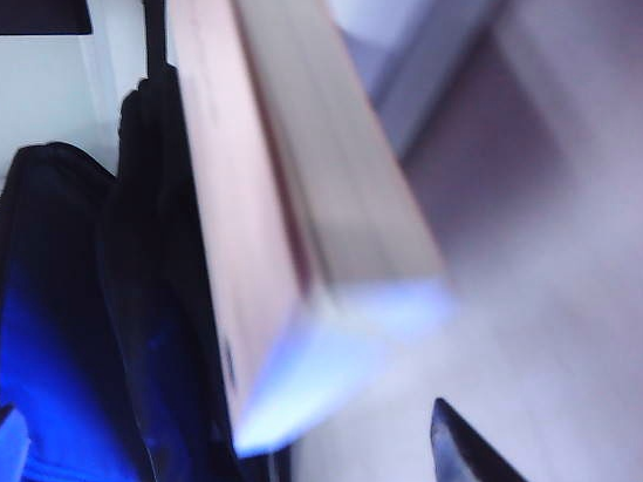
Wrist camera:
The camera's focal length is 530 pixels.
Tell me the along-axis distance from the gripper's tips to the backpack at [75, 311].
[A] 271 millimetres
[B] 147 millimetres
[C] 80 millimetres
A
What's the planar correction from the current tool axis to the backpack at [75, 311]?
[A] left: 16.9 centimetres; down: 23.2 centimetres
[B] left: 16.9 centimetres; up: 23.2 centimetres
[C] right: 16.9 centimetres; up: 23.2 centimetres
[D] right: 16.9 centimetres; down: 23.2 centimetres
A
